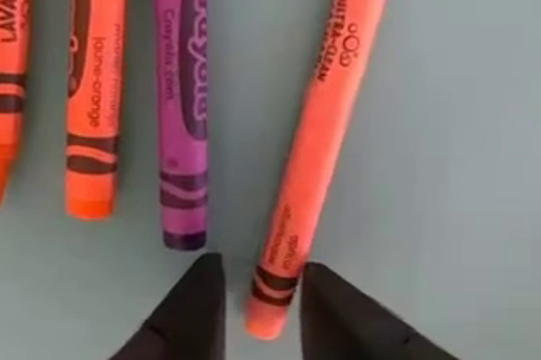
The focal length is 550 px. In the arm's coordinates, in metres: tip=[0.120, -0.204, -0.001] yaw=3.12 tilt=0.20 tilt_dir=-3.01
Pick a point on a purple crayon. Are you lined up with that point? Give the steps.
Purple crayon: at (183, 65)
Where the gripper would land: (268, 285)
Offset right in the picture: about -0.017 m
Offset up in the picture: about 0.044 m
Picture right, in the arm's axes = (cos(yaw), sin(yaw)) = (cos(3.12), sin(3.12)) = (-1.000, 0.022)
Picture up, in the arm's axes = (-sin(yaw), cos(yaw)) = (-0.022, -1.000)
Move = offset right * picture right + offset up * picture up = -0.017 * (-1.000, 0.022) + 0.044 * (-0.022, -1.000) = (0.016, -0.044) m
Target = tip + move = (0.120, -0.204) + (0.016, -0.044) = (0.136, -0.248) m
Length of the move = sqrt(0.016^2 + (-0.044)^2) = 0.047 m
Lined up (within 0.02 m)? 0.047 >= 0.02, so no
